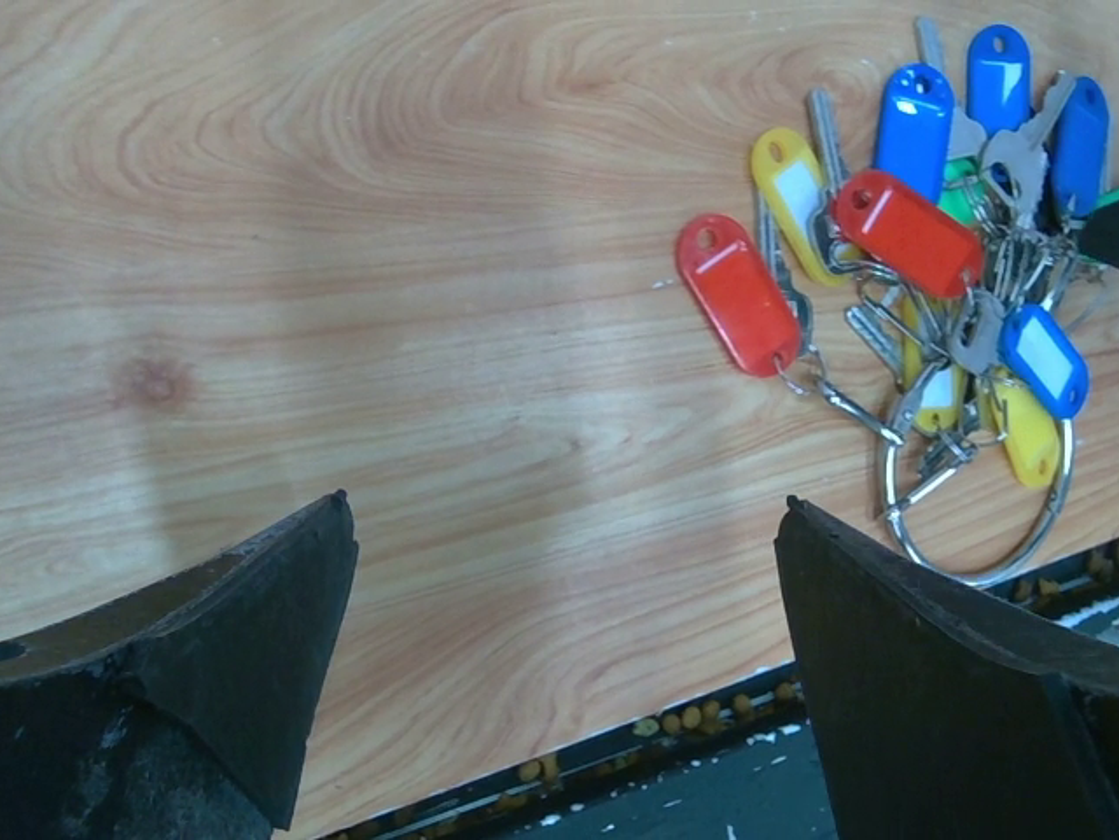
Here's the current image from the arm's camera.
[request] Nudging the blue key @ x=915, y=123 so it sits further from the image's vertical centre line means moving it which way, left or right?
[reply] Right
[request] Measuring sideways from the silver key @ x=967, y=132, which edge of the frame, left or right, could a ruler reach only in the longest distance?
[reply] Left
